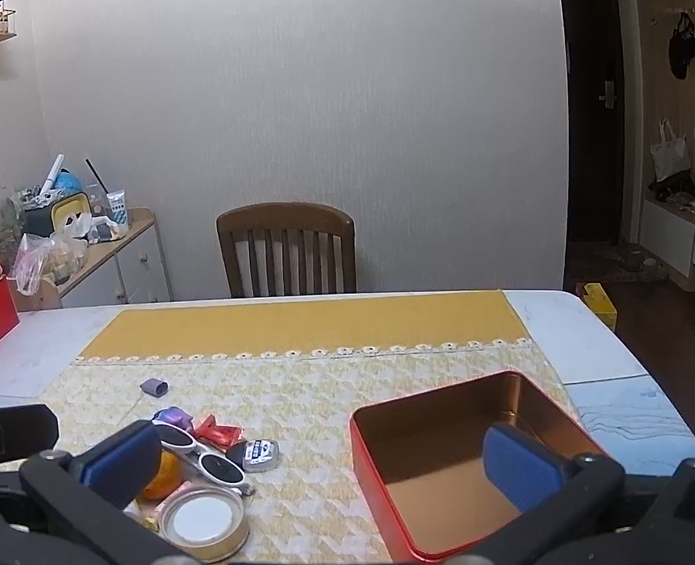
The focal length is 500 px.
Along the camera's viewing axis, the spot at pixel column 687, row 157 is 2.55m out.
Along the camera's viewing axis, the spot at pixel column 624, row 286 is 2.50m out.
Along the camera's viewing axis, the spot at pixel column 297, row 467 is 0.46m out.
